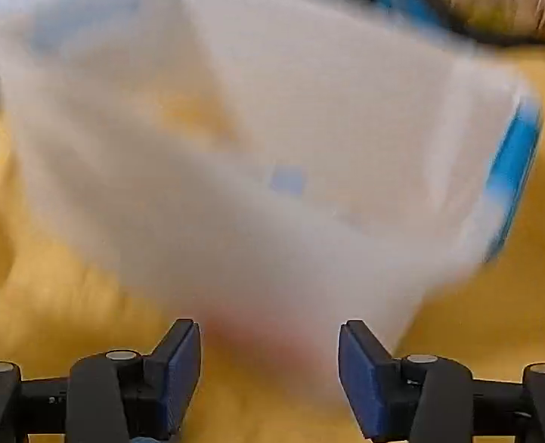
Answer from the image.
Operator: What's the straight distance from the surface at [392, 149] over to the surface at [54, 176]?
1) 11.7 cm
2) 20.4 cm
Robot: 2
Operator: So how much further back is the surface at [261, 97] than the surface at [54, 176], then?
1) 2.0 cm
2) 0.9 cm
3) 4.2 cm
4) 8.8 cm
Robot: 4
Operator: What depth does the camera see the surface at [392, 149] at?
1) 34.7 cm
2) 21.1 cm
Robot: 1
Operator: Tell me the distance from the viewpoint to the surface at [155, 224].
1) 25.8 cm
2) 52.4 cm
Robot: 1
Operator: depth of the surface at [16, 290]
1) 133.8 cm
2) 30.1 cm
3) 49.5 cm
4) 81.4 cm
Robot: 2
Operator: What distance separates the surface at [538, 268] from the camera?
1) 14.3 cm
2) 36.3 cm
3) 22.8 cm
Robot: 2
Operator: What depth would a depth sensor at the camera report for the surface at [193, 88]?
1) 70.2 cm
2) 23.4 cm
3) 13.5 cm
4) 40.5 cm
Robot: 4
